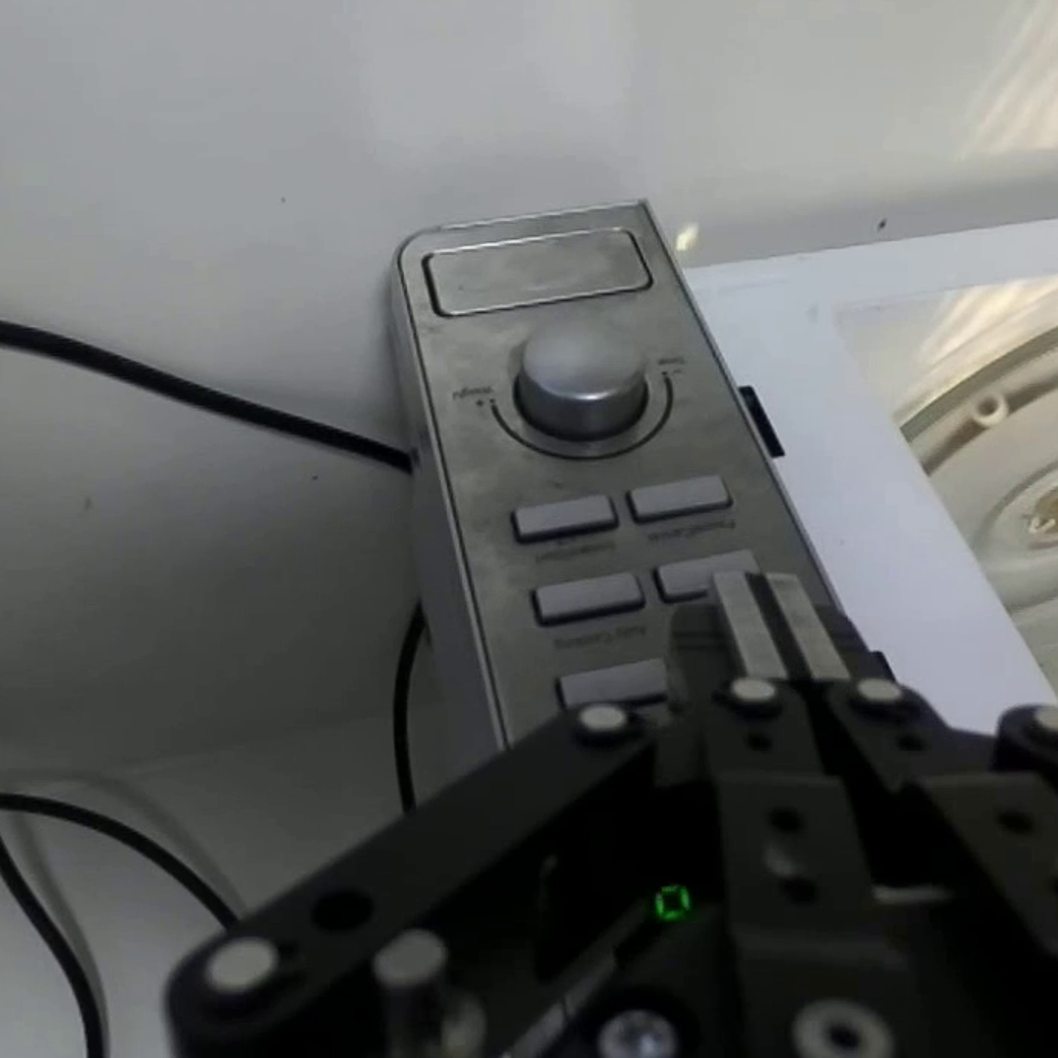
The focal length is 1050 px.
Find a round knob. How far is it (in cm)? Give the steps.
Location: (581, 381)
Edge pixels: (513, 383), (647, 383)
Apparent span = 647 - 513 = 134 px
True span ≈ 3.2 cm
Depth = focal length * true span / apparent span = 1050 * 3.2 / 134 = 25.1 cm
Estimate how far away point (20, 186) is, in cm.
27.9
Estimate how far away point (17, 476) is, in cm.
35.8
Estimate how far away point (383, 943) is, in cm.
8.7
